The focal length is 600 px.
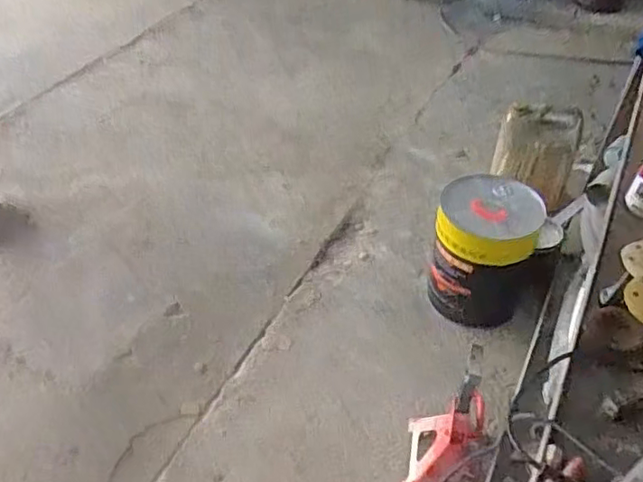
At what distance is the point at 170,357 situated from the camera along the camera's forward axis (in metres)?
1.645

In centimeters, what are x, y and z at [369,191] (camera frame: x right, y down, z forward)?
(16.3, -16.7, 203.8)

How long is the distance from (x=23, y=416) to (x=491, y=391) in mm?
1154

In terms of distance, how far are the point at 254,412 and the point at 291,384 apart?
0.401 feet

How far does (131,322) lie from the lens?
1.701 metres

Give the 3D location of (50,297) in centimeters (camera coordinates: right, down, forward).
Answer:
(-79.4, 16.5, 176.2)

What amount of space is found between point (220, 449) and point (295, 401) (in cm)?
22.5

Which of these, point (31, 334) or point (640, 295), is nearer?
point (640, 295)

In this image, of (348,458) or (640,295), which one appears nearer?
(640,295)

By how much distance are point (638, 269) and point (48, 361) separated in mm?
1389

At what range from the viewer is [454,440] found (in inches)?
49.73

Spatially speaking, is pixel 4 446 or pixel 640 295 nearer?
pixel 640 295

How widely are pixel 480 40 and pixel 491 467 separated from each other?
1.936 meters

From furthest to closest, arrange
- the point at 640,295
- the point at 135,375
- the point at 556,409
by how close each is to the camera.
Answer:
the point at 135,375 > the point at 640,295 > the point at 556,409

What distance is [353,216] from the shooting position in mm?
2015

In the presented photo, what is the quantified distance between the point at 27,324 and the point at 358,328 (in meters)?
0.921

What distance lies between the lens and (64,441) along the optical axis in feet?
4.697

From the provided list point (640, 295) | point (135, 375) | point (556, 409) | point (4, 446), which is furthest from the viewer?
point (135, 375)

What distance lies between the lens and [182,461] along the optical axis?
1419 millimetres

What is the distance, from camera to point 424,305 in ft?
5.745

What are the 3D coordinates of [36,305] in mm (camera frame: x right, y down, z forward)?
(-820, 186, 1733)

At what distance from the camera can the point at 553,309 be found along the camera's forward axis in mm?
1514

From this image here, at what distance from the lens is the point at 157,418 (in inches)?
58.57
